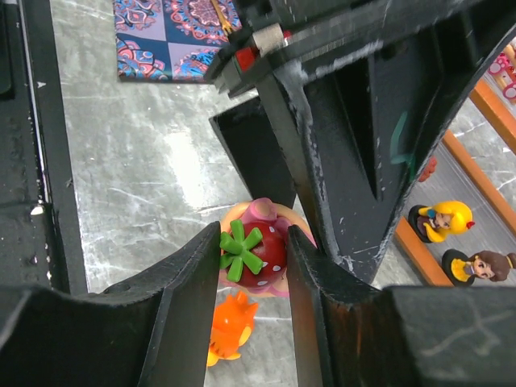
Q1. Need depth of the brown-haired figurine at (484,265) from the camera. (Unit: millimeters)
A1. 325 millimeters

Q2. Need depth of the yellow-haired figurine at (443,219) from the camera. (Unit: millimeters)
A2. 333 millimeters

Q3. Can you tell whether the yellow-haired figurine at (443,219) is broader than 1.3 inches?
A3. Yep

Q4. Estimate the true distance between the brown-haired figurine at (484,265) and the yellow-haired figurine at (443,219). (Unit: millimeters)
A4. 62 millimeters

